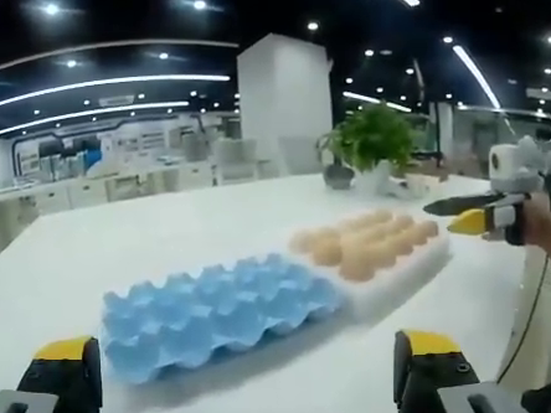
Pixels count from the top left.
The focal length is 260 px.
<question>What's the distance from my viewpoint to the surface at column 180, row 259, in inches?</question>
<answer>16.9</answer>
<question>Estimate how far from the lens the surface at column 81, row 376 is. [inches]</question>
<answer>2.3</answer>
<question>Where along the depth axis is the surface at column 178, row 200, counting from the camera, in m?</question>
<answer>0.909</answer>
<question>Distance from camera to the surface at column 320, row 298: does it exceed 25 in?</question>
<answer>No</answer>
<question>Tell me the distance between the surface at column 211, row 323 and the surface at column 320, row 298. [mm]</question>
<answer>114</answer>
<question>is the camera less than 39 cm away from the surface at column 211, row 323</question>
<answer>Yes</answer>
